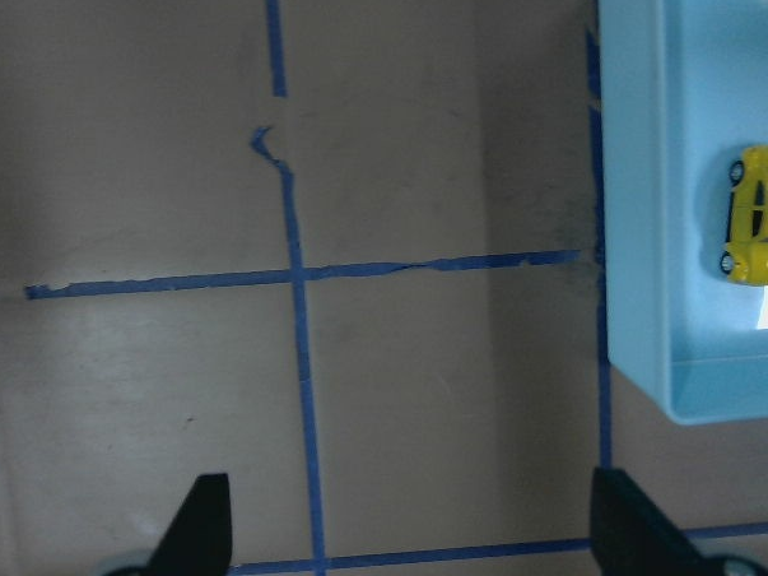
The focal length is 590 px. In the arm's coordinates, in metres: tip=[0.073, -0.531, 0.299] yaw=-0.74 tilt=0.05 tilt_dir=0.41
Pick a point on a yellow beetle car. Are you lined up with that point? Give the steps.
Yellow beetle car: pixel (744, 260)
Where the gripper would land: (372, 325)
Offset right in the image ≈ 0.278 m
Offset up in the image ≈ 0.048 m
Image right, in the arm's axes = (cos(yaw), sin(yaw)) = (cos(-0.74), sin(-0.74)) = (0.738, -0.674)
Image up, in the arm's axes = (-sin(yaw), cos(yaw)) = (0.674, 0.738)
Move = offset right × image right + offset up × image up = 0.278 × (0.738, -0.674) + 0.048 × (0.674, 0.738) = (0.238, -0.152) m
Goal = tip + move = (0.073, -0.531) + (0.238, -0.152) = (0.311, -0.683) m
Length of the move = √(0.238² + (-0.152)²) = 0.282 m
Lined up (within 0.02 m)? 0.282 ≥ 0.02, so no
